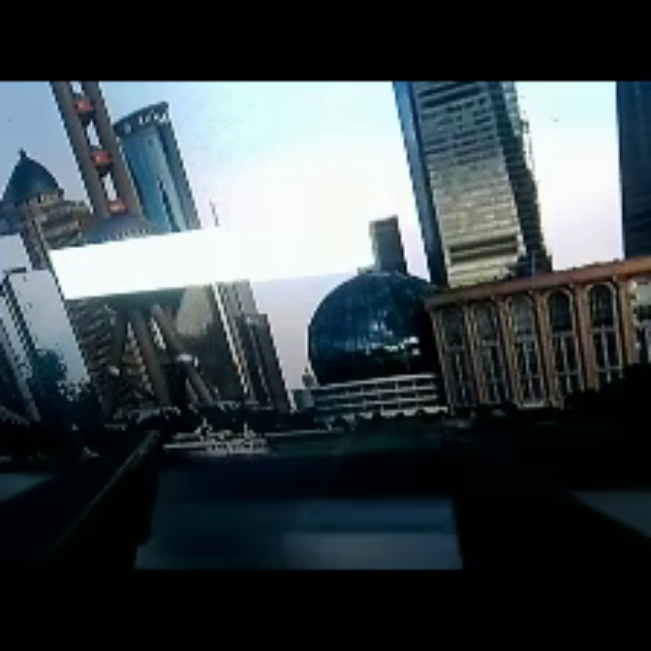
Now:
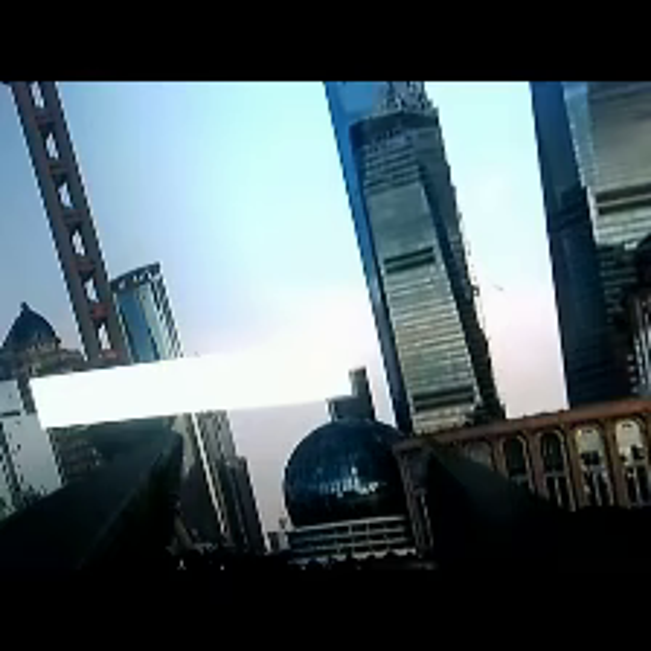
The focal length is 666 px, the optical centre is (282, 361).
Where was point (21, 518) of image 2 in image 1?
on the gripper
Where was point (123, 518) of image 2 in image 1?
on the gripper
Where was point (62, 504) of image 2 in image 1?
on the gripper
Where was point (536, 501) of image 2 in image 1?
on the gripper
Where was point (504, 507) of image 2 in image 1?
on the gripper
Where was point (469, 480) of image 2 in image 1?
on the gripper
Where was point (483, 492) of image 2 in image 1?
on the gripper
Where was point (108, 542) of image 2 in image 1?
on the gripper
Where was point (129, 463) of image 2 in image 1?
on the gripper
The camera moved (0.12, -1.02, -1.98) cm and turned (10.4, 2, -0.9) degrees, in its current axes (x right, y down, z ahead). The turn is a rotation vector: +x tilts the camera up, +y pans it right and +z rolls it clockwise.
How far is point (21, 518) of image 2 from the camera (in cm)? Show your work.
In image 1: it moves with the camera, so can't triangulate
Depth by eye ~ 11.3 cm
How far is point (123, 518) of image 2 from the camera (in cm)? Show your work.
In image 1: it moves with the camera, so can't triangulate
Depth by eye ~ 12.6 cm
